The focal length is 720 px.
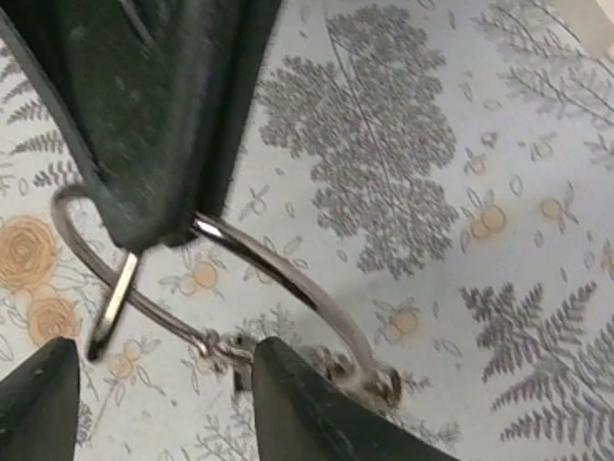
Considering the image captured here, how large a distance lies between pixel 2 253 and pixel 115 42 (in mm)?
264

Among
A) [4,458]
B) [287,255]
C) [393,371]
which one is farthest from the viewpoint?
[287,255]

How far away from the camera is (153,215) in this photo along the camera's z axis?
0.124 meters

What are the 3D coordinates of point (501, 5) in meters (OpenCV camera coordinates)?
(0.087, -0.103, 0.360)

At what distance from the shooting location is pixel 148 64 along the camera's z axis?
124 mm

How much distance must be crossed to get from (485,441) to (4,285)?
24.1 centimetres

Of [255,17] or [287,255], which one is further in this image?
[287,255]

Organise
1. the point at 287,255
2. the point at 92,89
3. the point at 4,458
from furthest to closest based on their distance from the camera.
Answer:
the point at 287,255, the point at 92,89, the point at 4,458

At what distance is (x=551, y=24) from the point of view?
1.170ft

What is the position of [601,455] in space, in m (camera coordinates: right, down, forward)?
(0.119, 0.093, 0.319)

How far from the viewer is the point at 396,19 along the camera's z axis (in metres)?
0.363

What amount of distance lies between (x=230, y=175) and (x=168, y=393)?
223mm

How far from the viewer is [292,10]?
1.208 ft

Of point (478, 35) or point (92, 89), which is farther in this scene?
point (478, 35)

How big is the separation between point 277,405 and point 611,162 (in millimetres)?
269

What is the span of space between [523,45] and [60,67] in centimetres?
27.1

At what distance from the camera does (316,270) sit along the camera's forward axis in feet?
1.121

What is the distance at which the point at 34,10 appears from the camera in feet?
0.431

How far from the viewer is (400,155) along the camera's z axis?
0.350 meters

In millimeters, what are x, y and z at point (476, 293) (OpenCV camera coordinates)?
(72, 28, 335)

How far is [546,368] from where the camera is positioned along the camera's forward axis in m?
0.327

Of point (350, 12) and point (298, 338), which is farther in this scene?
point (350, 12)

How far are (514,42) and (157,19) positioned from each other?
265mm
